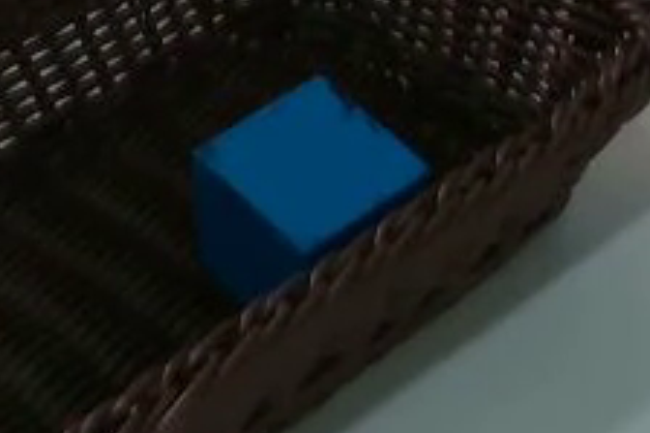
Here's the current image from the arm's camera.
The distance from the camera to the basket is 47.2 centimeters.
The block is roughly 6.6 centimeters across.
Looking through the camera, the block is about 49.6 centimeters away.
